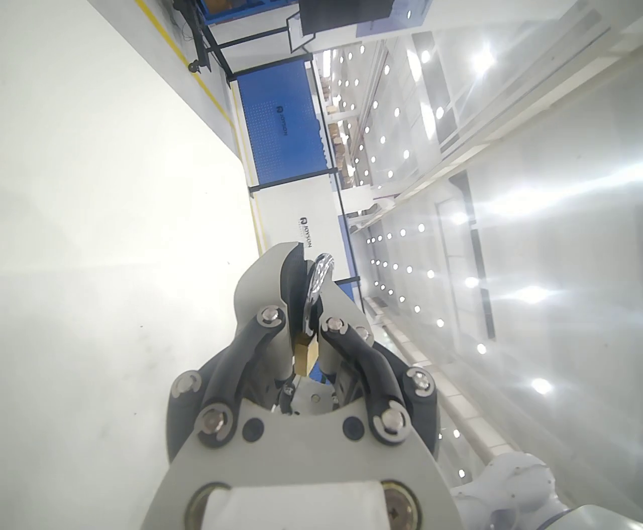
The camera sees the spot at column 79, row 334 at a depth of 0.17 metres.
In this image, the depth of the spot at column 392, row 192 is roughly 5.86 metres.
The camera is separated from the spot at column 298, row 107 by 2.90 metres.
